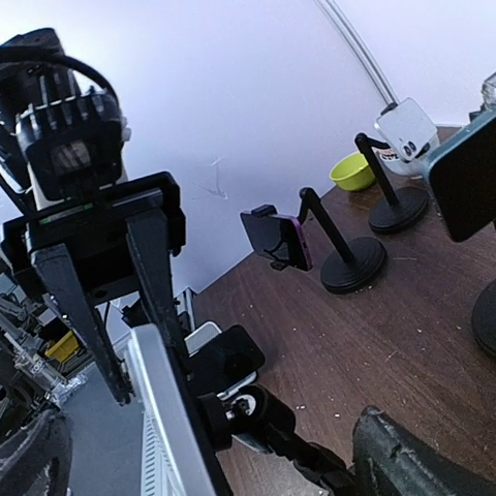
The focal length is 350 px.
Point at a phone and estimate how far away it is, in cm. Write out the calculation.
Pixel: (276, 237)
Edges: (265, 206), (285, 266)
Apparent size = √((285 - 265)² + (266 - 206)²) = 63 px
Actual size ≈ 8.3 cm
Depth = focal length · actual size / apparent size = 350 · 8.3 / 63 = 46.1 cm
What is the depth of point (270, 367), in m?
0.47
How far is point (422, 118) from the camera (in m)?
0.44
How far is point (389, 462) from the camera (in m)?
0.07
